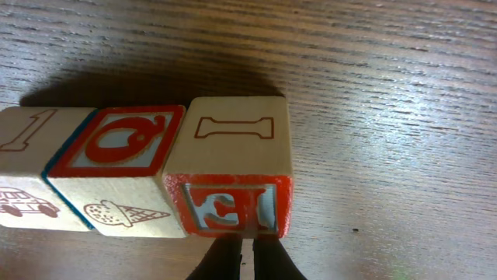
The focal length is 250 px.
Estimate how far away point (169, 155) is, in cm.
6.2
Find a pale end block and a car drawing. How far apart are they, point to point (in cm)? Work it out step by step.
Pale end block: pixel (36, 127), depth ≈ 7.4 cm
Car drawing: pixel (19, 203), depth ≈ 7.0 cm
Difference in the image plane ≈ 2.1 cm
Depth difference = 7.4 − 7.0 = 0.4 cm
Straight-line distance = √(difference in the image plane² + depth difference²) = √(2.1² + 0.4²) = 2.1 cm
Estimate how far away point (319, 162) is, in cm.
9.4
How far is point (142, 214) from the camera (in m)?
0.07
